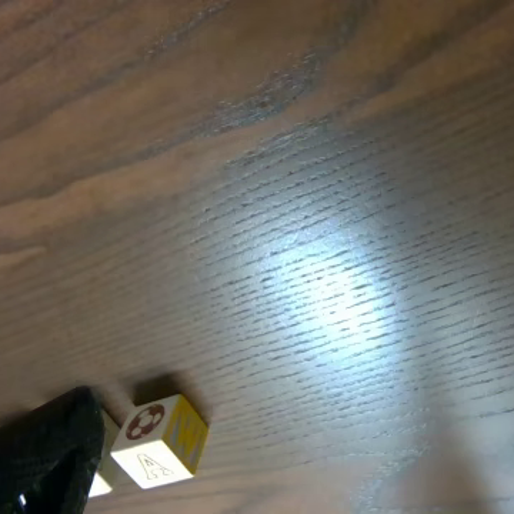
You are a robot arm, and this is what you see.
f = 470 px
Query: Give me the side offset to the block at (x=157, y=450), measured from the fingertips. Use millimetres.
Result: I need to move sideways to line up with the block at (x=157, y=450), and the move is 78 mm to the left.
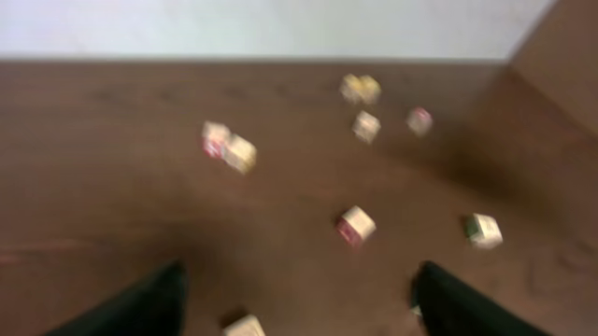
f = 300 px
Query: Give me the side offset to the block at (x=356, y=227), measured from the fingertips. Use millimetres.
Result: I need to move sideways to line up with the block at (x=356, y=227), and the move is 69 mm to the right.
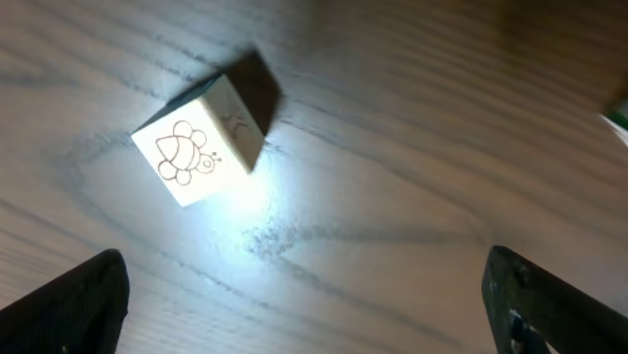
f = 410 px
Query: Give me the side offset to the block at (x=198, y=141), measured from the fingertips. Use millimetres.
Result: I need to move sideways to line up with the block at (x=198, y=141), and the move is 31 mm to the left.
